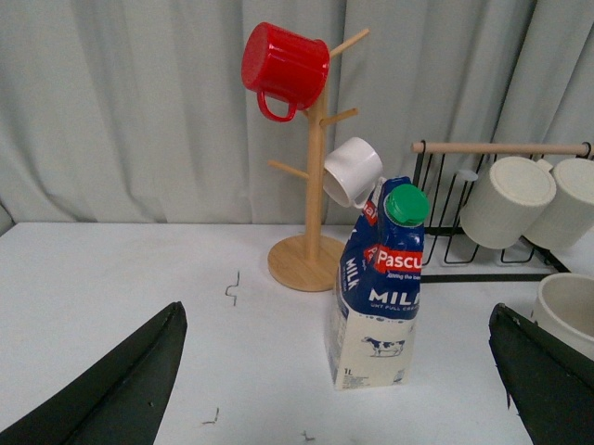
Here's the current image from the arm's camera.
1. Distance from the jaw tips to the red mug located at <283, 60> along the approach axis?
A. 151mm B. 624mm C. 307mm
C
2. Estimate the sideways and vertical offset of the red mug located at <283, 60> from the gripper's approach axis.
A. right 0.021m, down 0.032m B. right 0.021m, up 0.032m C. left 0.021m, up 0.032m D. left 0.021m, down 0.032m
C
